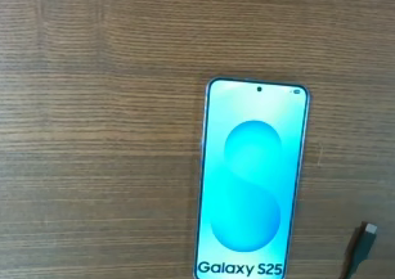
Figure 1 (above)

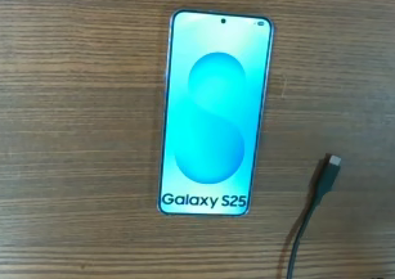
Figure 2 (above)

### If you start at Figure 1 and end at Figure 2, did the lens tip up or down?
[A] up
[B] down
B

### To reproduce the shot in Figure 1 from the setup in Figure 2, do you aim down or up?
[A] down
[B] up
B

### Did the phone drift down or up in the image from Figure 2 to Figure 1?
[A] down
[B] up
A

